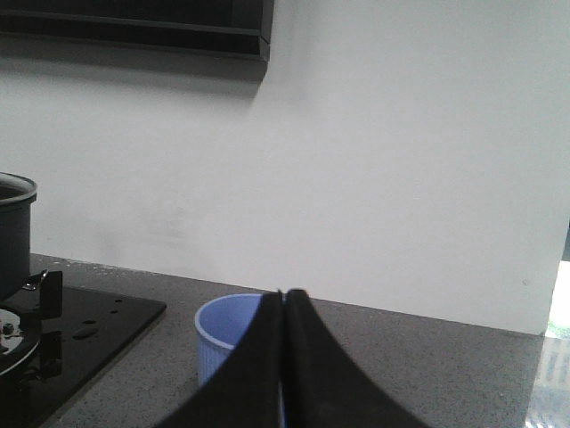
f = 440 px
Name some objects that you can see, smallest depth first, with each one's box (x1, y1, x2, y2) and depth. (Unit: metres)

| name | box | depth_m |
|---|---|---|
| blue plastic cup | [194, 293, 262, 386] | 0.325 |
| black gas stove | [0, 271, 166, 428] | 0.431 |
| black range hood | [0, 0, 273, 61] | 0.490 |

